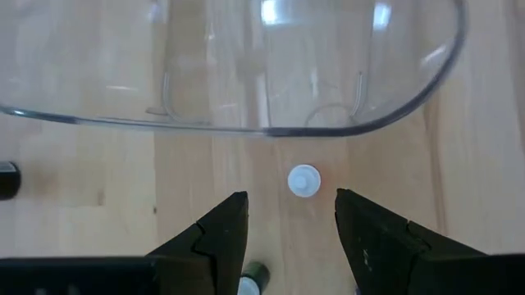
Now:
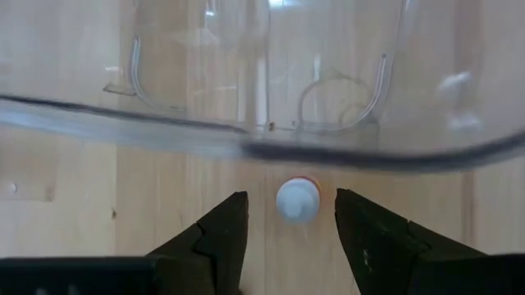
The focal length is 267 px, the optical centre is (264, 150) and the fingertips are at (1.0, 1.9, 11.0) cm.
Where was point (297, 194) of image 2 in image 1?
[302, 174]
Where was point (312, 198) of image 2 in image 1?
[315, 178]
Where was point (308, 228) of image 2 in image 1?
[315, 209]
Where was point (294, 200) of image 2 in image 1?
[300, 179]
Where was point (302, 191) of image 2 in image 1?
[306, 172]
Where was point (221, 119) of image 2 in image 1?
[236, 127]
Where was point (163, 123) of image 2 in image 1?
[190, 128]
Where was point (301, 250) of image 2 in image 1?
[310, 226]
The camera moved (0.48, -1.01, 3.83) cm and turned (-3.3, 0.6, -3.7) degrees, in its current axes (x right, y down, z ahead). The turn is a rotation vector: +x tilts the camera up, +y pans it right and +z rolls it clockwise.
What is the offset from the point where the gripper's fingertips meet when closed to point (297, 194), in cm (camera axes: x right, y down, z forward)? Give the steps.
Match in image 1: (302, 174)
Lens distortion: small
Without the rotation = (302, 174) rotated by (3.3, -0.6, 3.7) degrees = (298, 161)
Disparity in y = 161 - 194 = -33 px
Pixels from centre = 161 - 150 = 11 px
Depth = (focal length * move down - pixels from centre * move ahead) / disparity = (267 * (-1.01) - 11 * 3.83) / (-33) = (-269.67 - 42.13) / (-33) = -311.8 / (-33) = 9.4 cm
Right of the camera = (x - centre x) * depth / focal length = (297 - 264) * 9.4 / 267 = 1.2 cm
Down from the camera = (y - centre y) * depth / focal length = (194 - 150) * 9.4 / 267 = 1.5 cm
From the fingertips = (right, down, depth) - fingertips = (1.2, 1.5, 9.4) - (1.0, 1.9, 11.0) = (0.2, -0.4, -1.6) cm
Is that point where the fingertips would close? yes
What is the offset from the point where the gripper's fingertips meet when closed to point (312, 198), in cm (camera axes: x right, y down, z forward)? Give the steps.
Match in image 1: (315, 178)
Lens distortion: small
Without the rotation = (315, 178) rotated by (3.3, -0.6, 3.7) degrees = (310, 166)
Disparity in y = 166 - 198 = -32 px
Pixels from centre = 166 - 150 = 16 px
Depth = (focal length * move down - pixels from centre * move ahead) / disparity = (267 * (-1.01) - 16 * 3.83) / (-32) = (-269.67 - 61.28) / (-32) = -330.95 / (-32) = 10.3 cm
Right of the camera = (x - centre x) * depth / focal length = (312 - 264) * 10.3 / 267 = 1.9 cm
Down from the camera = (y - centre y) * depth / focal length = (198 - 150) * 10.3 / 267 = 1.9 cm
From the fingertips = (right, down, depth) - fingertips = (1.9, 1.9, 10.3) - (1.0, 1.9, 11.0) = (0.9, 0.0, -0.7) cm
Is that point where the fingertips would close? yes
